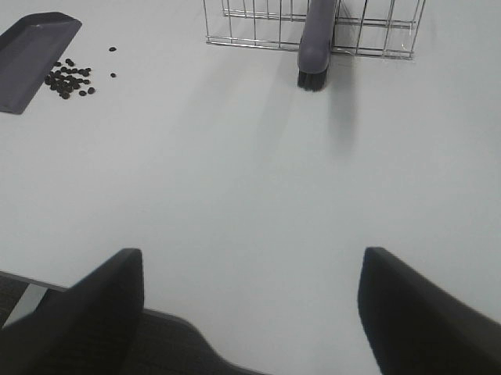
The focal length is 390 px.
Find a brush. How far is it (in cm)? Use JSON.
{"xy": [317, 47], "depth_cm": 34.4}
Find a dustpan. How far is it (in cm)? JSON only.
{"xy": [27, 55], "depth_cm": 59.6}
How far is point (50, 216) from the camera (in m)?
0.415
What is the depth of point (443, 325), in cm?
7.7
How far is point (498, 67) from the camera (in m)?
0.521
